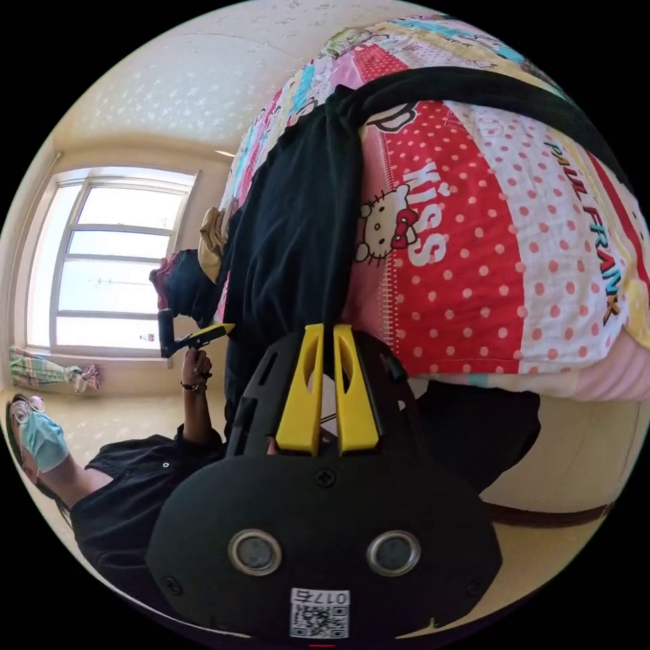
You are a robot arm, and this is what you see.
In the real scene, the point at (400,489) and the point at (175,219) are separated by 82.8 inches, point to point.
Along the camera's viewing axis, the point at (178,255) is 29.1 inches out.
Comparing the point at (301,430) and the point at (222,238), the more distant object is the point at (222,238).
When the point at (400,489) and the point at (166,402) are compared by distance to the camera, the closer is the point at (400,489).
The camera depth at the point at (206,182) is 46.6 inches.
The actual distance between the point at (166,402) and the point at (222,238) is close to 54.2 inches.
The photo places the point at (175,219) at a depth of 47.6 inches.
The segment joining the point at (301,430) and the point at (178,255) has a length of 42.7 inches.
